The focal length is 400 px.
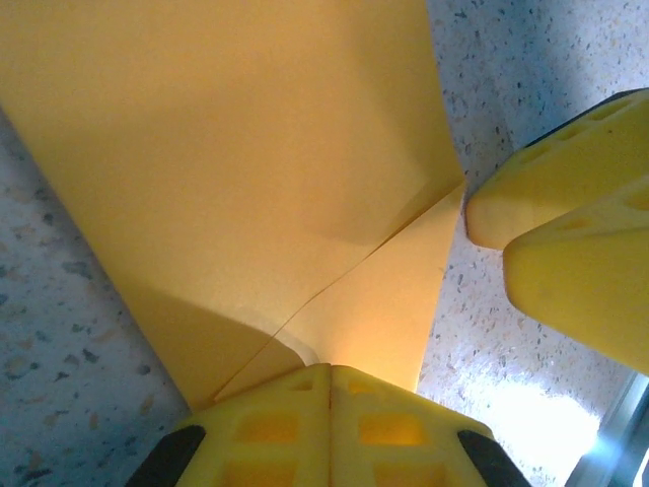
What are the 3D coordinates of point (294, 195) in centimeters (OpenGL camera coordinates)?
(-0.6, 1.0, -8.4)

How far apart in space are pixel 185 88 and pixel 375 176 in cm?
4.8

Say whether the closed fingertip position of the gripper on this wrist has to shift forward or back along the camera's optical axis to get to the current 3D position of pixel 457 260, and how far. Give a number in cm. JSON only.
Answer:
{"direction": "forward", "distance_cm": 3.1}

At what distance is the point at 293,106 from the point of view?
8.2cm

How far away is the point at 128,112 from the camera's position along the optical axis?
64 mm

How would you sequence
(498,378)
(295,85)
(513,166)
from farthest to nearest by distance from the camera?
(498,378) > (513,166) > (295,85)

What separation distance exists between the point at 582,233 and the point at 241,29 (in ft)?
0.240

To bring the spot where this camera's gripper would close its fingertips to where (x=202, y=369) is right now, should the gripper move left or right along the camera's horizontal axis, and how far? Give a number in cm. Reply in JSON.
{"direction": "left", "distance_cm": 2.4}

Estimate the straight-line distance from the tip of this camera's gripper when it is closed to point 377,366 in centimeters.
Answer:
1.7

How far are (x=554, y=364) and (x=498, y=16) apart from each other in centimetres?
14.5

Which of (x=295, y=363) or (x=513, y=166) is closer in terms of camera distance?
(x=295, y=363)

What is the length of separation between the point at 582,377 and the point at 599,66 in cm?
14.9

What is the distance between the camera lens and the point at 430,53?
10.6 centimetres

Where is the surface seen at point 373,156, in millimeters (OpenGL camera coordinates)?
(12, 21, -96)

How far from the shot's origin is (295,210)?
3.31 inches

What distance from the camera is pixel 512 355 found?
15.2 centimetres

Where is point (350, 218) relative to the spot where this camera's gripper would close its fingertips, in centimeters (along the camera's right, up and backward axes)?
(0.5, 4.0, 0.0)

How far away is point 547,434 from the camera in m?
0.179

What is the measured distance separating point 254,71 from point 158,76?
0.018 meters

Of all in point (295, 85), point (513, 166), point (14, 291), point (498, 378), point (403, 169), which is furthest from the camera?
point (498, 378)

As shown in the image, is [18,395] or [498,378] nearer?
[18,395]

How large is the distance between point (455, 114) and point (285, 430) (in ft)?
0.317

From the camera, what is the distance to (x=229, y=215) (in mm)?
75

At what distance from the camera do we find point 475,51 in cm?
11.9

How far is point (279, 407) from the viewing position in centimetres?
7.2

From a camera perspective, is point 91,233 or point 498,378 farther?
point 498,378

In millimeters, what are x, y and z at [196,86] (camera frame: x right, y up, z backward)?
(-23, 28, -70)
